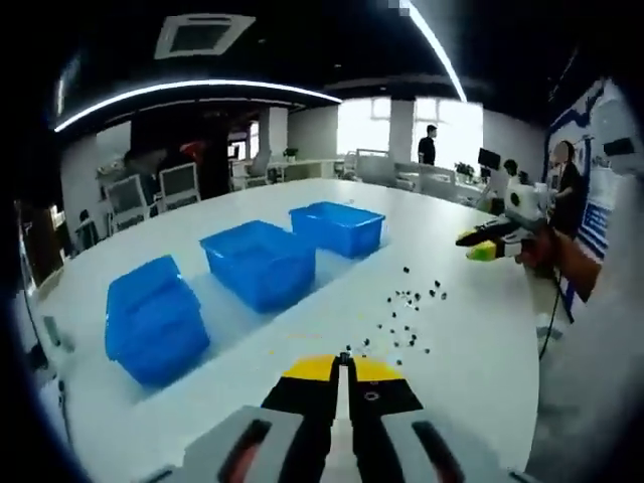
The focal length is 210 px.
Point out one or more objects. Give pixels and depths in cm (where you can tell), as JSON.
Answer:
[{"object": "resistor", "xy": [344, 354]}, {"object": "person", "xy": [428, 144]}, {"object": "white table", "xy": [473, 342], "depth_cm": 19.6}]

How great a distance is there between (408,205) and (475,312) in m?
0.573

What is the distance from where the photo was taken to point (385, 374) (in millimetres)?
85

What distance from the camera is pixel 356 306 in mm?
258

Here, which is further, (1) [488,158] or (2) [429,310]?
(1) [488,158]

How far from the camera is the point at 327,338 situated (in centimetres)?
21.2

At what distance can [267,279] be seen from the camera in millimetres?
230

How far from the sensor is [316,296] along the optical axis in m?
0.273

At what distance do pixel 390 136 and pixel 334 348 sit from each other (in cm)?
524.5

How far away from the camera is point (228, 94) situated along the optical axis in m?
3.095

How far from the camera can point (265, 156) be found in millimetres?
2388

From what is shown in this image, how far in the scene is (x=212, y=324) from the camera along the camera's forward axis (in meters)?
0.214

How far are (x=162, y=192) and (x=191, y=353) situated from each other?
2.353 meters

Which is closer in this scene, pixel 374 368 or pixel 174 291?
pixel 374 368

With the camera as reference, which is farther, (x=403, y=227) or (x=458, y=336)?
(x=403, y=227)

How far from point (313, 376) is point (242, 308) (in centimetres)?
19.3

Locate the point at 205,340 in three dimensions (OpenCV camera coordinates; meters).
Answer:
(-0.140, 0.084, 0.183)

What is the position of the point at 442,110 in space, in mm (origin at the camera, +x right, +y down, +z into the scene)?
(2290, -3287, 3304)
